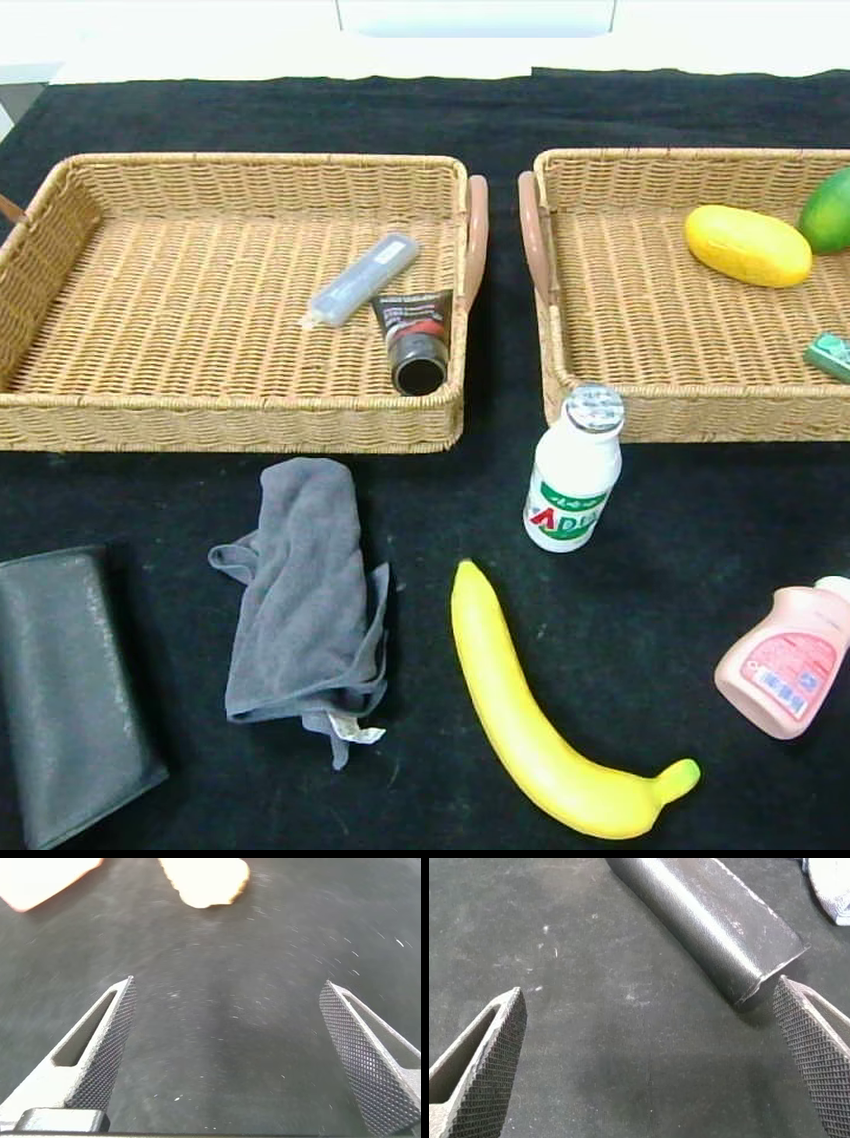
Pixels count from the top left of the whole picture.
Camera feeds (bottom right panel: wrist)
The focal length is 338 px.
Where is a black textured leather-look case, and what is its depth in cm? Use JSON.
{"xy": [705, 905], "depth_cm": 22.9}
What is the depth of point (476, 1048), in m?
0.092
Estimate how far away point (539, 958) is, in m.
0.252
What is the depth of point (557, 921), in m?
0.272
